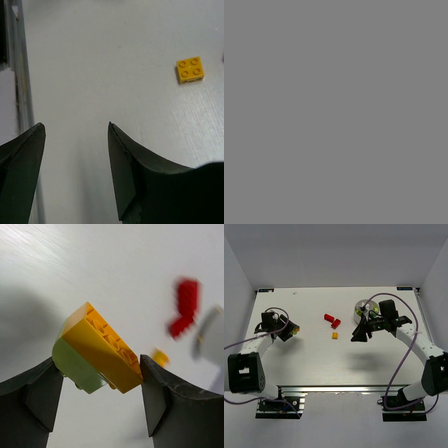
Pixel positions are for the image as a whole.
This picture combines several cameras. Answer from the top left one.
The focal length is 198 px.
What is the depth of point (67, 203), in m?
0.329
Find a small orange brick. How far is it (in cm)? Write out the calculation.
Pixel: (190, 69)
Edges: (187, 58), (192, 81)
Apparent size = sqrt((192 - 187)**2 + (81 - 58)**2) = 24 px
Actual size ~ 3.4 cm
Depth = focal length * actual size / apparent size = 198 * 3.4 / 24 = 28.0 cm
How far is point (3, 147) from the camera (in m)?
0.096
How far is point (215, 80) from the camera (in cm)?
28.6
